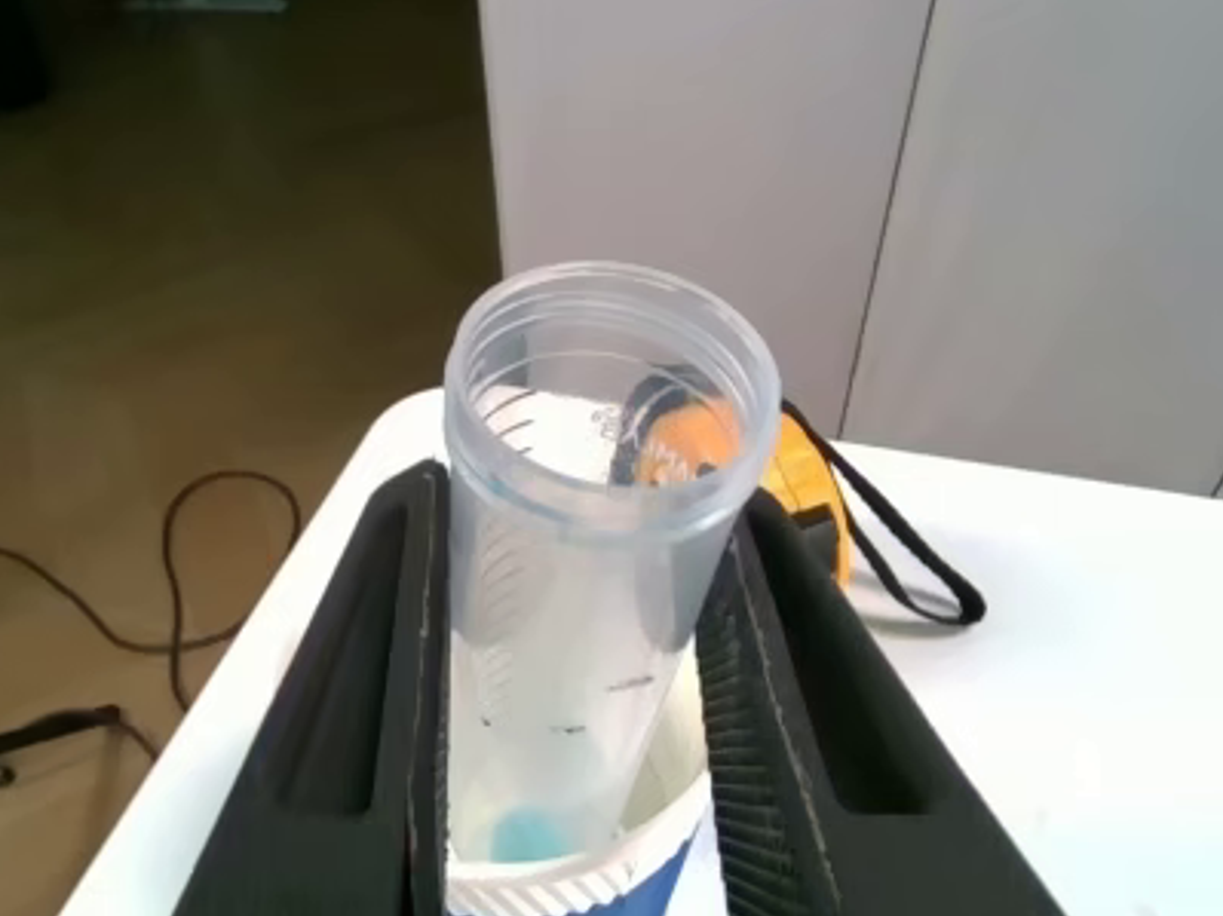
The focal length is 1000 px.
> What's the nearly drained blue tube's width, in centimeters?
2.9
